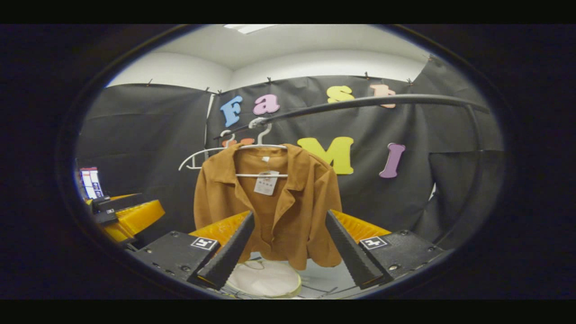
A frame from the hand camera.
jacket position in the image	x=270, y=204
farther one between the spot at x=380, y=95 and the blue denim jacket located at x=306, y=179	Not found
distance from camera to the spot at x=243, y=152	340 millimetres
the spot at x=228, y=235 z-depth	91 millimetres
